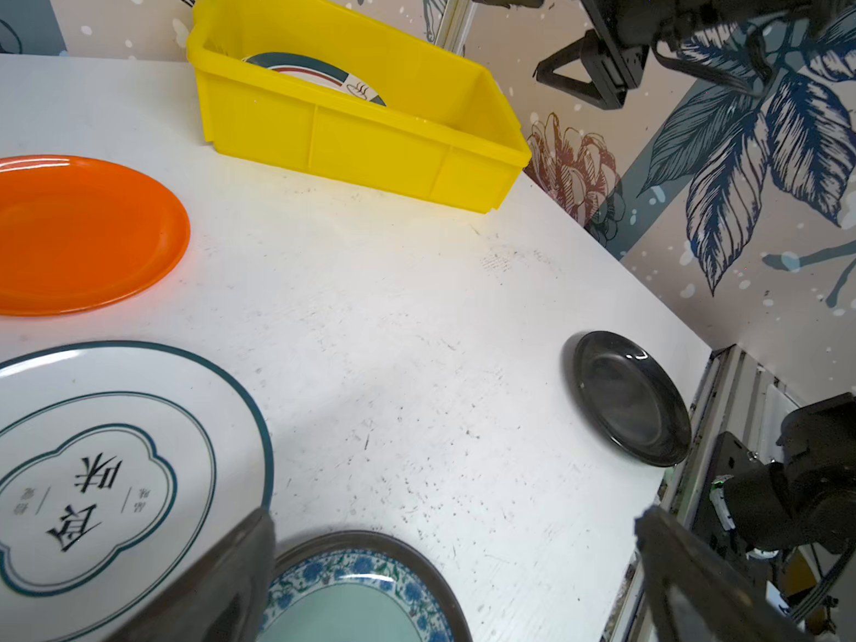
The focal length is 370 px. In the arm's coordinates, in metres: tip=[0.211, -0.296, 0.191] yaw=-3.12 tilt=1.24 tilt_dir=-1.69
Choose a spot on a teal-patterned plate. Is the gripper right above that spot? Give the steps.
Teal-patterned plate: pixel (362, 596)
Where the gripper would land: (335, 609)
Gap right in the picture: about 0.015 m
Gap up in the picture: about 0.007 m
Picture right, in the arm's axes = (cos(yaw), sin(yaw)) = (cos(-3.12), sin(-3.12)) = (-1.000, -0.022)
Picture up, in the arm's axes = (-sin(yaw), cos(yaw)) = (0.022, -1.000)
Move = gap right * picture right + gap up * picture up = 0.015 * (-1.000, -0.022) + 0.007 * (0.022, -1.000) = (-0.015, -0.007) m
Target = tip + move = (0.211, -0.296) + (-0.015, -0.007) = (0.196, -0.303) m
Length of the move = sqrt((-0.015)^2 + (-0.007)^2) = 0.017 m
Lined up (within 0.02 m)? 0.017 < 0.02, so yes
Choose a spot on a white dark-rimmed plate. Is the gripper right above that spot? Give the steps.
White dark-rimmed plate: pixel (71, 475)
Where the gripper would land: (335, 609)
Gap right in the picture: about -0.154 m
Gap up in the picture: about 0.049 m
Picture right, in the arm's axes = (cos(yaw), sin(yaw)) = (cos(-3.12), sin(-3.12)) = (-1.000, -0.022)
Picture up, in the arm's axes = (-sin(yaw), cos(yaw)) = (0.022, -1.000)
Move = gap right * picture right + gap up * picture up = -0.154 * (-1.000, -0.022) + 0.049 * (0.022, -1.000) = (0.155, -0.046) m
Target = tip + move = (0.211, -0.296) + (0.155, -0.046) = (0.366, -0.342) m
Length of the move = sqrt(0.155^2 + (-0.046)^2) = 0.162 m
Lined up (within 0.02 m)? 0.162 >= 0.02, so no
